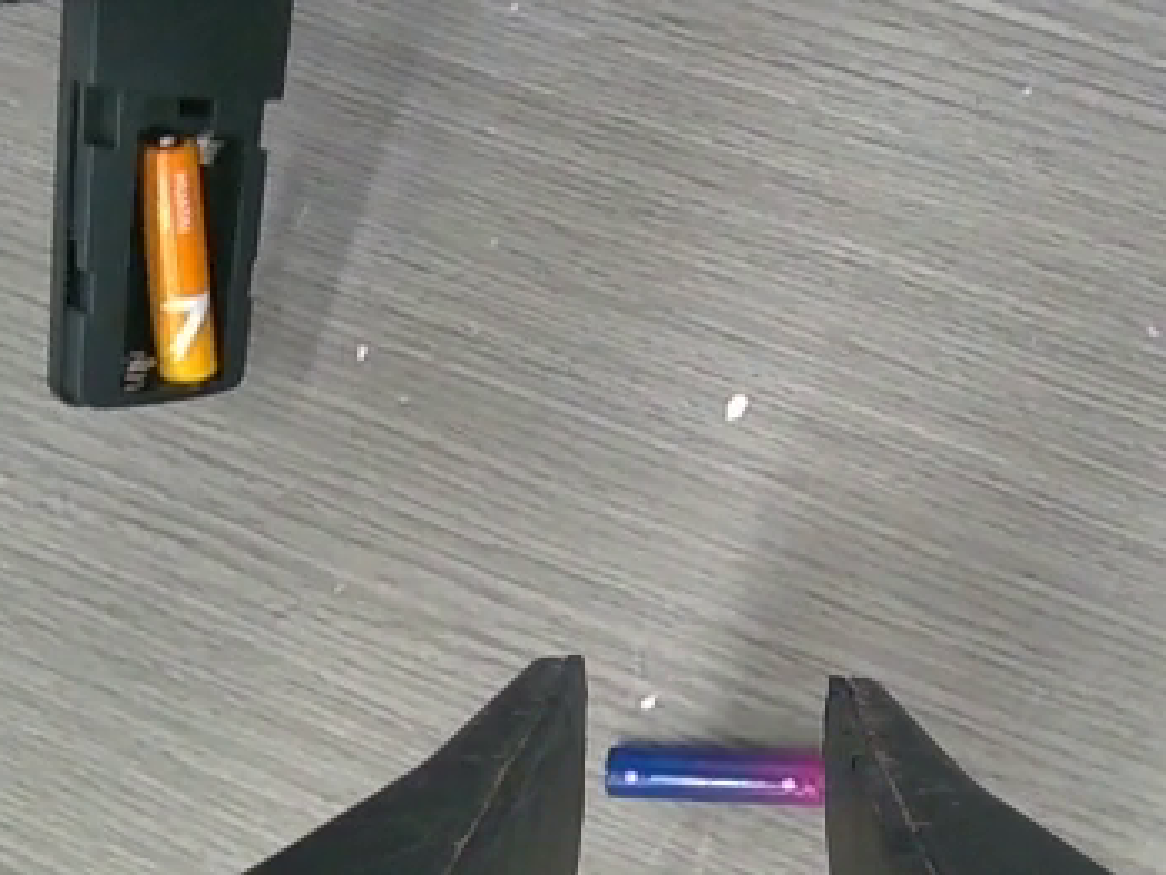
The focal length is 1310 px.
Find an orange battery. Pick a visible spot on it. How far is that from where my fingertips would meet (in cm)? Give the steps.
Where the fingertips would meet: pixel (698, 705), depth ≈ 14.9 cm
Orange battery: pixel (172, 188), depth ≈ 21.7 cm
Forward = object depth - fingertip depth = 21.7 - 14.9 = 6.8 cm
Right of the fingertips ≈ -8.9 cm
Down from the fingertips ≈ -7.8 cm
Distance = sqrt(forward^2 + right^2 + down^2) = sqrt(6.8^2 + (-8.9)^2 + (-7.8)^2) = 13.6 cm
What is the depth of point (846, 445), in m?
0.259
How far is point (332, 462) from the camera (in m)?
0.275
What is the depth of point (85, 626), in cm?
28.3
